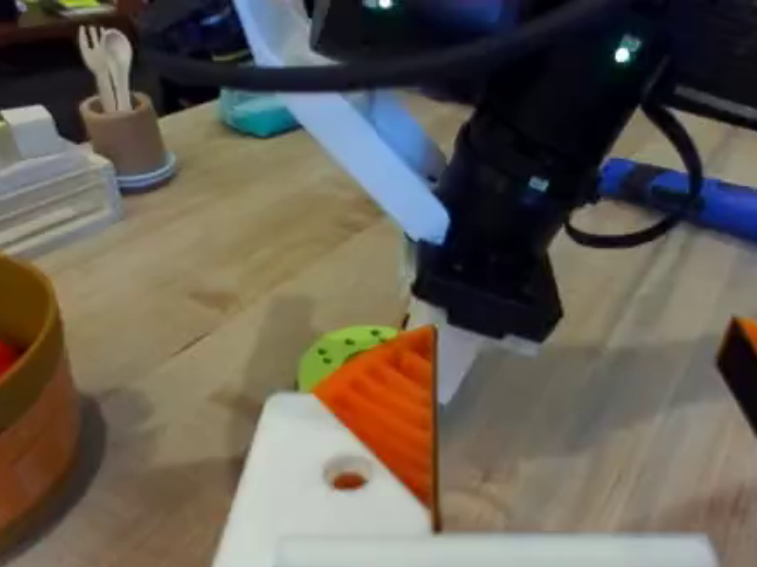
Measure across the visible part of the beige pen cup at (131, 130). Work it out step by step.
Real size ≈ 5.6 cm
Opposite edges: (92, 143), (156, 122)
Size in pixels = √((156 − 92)² + (143 − 122)²) = 67 px
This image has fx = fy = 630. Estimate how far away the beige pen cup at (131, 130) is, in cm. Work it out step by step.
Depth = focal length × real size / size in pixels = 630 × 5.6 / 67 = 52.7 cm
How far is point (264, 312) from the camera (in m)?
0.446
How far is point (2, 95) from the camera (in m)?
2.450
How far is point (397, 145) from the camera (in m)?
0.295
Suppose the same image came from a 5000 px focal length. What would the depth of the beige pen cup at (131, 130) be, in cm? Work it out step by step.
Depth = focal length × real size / size in pixels = 5000 × 5.6 / 67 = 417.9 cm
